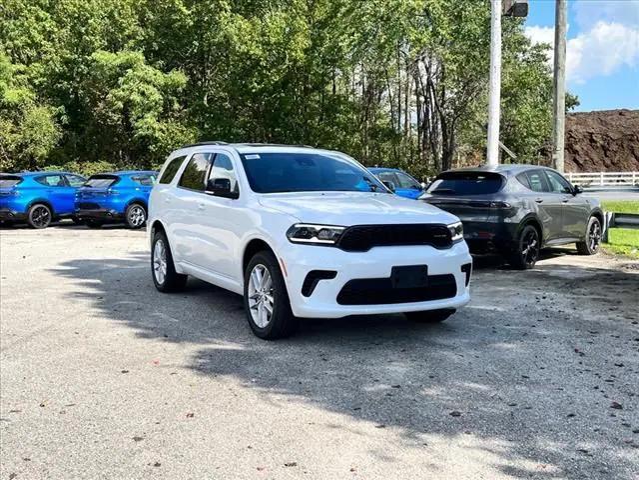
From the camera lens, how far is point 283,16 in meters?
31.2

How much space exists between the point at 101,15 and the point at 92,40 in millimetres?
1457

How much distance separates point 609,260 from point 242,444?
9.61 metres

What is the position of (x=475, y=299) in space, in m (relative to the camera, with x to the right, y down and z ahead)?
(1.93, 0.73, 8.26)

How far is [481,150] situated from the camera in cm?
5069

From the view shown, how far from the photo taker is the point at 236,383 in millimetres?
5062

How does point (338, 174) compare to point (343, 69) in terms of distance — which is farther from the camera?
point (343, 69)

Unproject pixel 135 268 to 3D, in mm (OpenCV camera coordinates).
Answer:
(-3102, 479, 11266)

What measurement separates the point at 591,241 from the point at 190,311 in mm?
8187

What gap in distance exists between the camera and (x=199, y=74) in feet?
119

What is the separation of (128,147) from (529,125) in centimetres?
2421

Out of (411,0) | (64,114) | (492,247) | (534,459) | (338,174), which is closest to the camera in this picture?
(534,459)

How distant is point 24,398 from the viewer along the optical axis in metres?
4.86

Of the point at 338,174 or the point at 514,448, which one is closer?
the point at 514,448

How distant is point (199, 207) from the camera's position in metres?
7.63

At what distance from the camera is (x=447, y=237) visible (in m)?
6.23

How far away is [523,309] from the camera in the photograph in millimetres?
7637

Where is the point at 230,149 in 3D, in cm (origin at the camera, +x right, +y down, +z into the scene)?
(-99, -100, 743)

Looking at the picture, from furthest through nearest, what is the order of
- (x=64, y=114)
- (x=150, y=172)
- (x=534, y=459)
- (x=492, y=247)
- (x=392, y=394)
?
(x=64, y=114), (x=150, y=172), (x=492, y=247), (x=392, y=394), (x=534, y=459)

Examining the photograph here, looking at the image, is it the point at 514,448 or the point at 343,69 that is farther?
the point at 343,69

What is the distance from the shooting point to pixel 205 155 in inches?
317

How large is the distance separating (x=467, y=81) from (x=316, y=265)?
29.7 metres

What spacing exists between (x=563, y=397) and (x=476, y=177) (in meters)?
6.44
